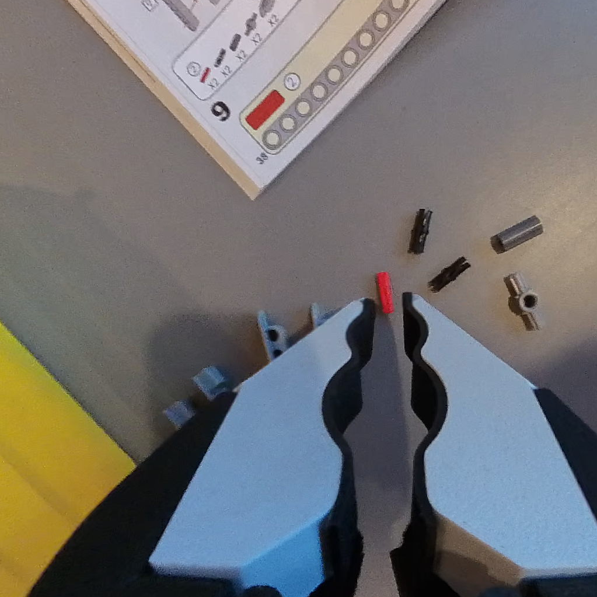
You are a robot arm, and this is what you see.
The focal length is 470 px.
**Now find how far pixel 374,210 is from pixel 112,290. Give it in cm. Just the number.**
10.9

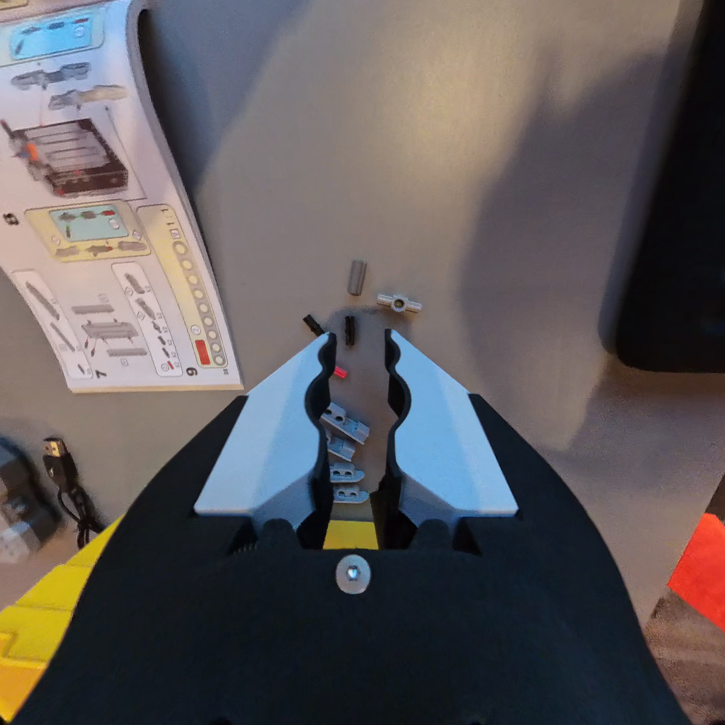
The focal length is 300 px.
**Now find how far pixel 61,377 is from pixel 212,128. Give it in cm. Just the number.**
19.2

